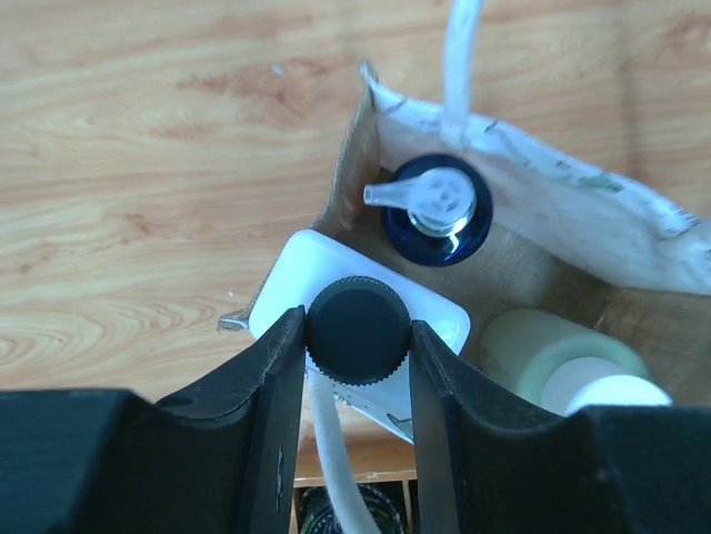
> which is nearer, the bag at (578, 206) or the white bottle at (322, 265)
The white bottle
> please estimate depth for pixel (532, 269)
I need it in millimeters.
Around 331 mm
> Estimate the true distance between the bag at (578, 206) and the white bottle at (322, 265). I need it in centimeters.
Around 14.8 cm
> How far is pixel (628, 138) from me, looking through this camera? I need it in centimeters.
Around 32.4 cm
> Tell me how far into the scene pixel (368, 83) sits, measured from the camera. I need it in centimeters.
Around 18.9 cm
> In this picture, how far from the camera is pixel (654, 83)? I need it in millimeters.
Around 321 mm
